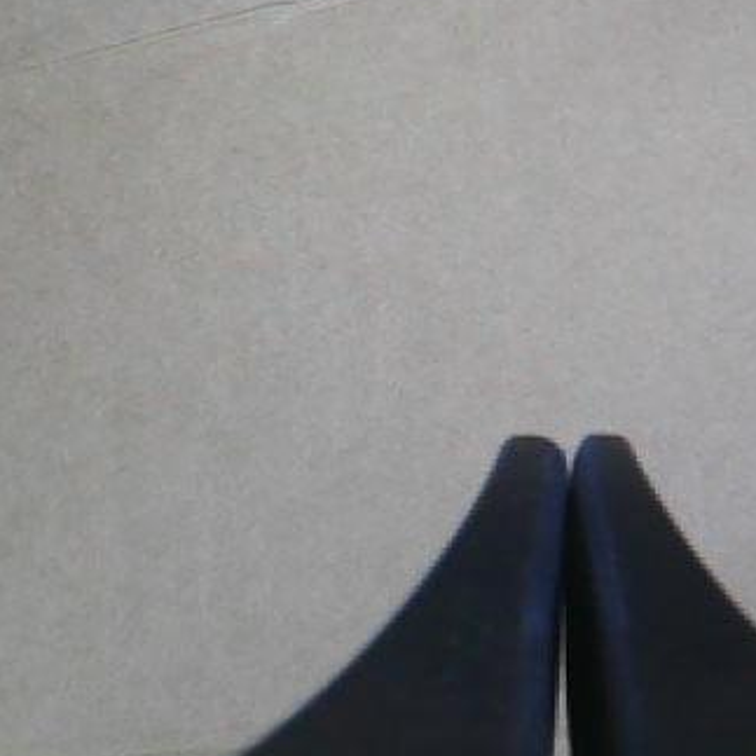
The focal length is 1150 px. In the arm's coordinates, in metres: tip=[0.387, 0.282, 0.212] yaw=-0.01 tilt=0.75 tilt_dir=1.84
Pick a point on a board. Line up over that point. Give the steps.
Board: at (462, 176)
Where the gripper would land: (708, 582)
Gap right in the image ≈ -0.056 m
Gap up in the image ≈ 0.093 m
Image right, in the arm's axes = (cos(yaw), sin(yaw)) = (cos(-0.01), sin(-0.01)) = (1.000, -0.010)
Image up, in the arm's axes = (-sin(yaw), cos(yaw)) = (0.010, 1.000)
Move = gap right × image right + gap up × image up = -0.056 × (1.000, -0.010) + 0.093 × (0.010, 1.000) = (-0.055, 0.094) m
New position = tip + move = (0.387, 0.282) + (-0.055, 0.094) = (0.332, 0.376) m
Distance to move = √((-0.055)² + 0.094²) = 0.109 m
Lined up to begin with (within 0.02 m)? 0.109 ≥ 0.02, so no
